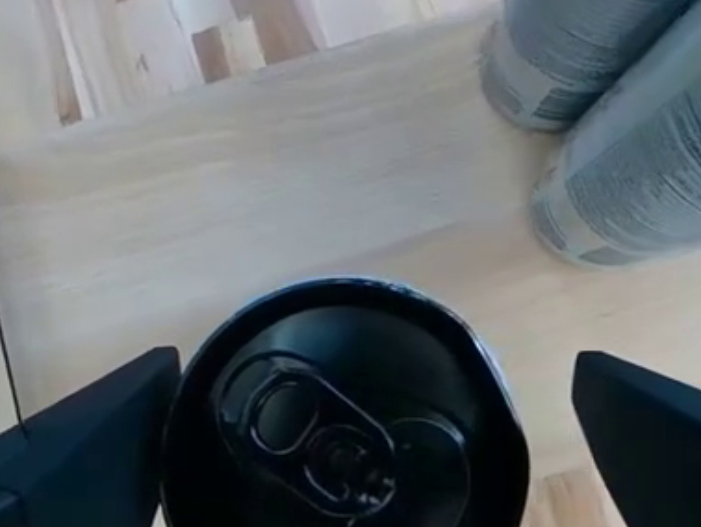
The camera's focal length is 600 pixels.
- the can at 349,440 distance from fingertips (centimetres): 2.5
